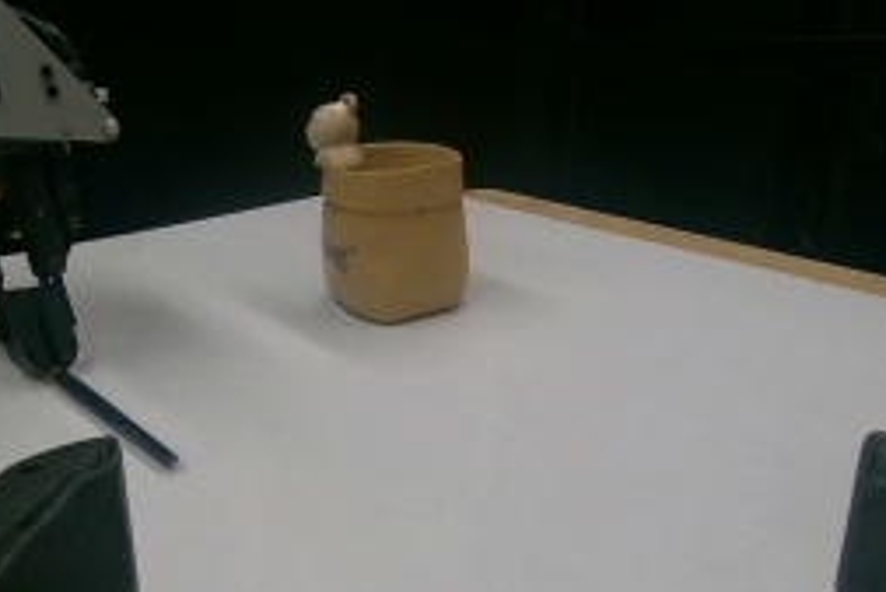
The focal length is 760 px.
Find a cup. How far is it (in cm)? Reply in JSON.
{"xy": [393, 197], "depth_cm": 36.0}
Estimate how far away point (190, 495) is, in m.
0.26
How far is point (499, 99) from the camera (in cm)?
134.9
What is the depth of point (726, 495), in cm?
24.7
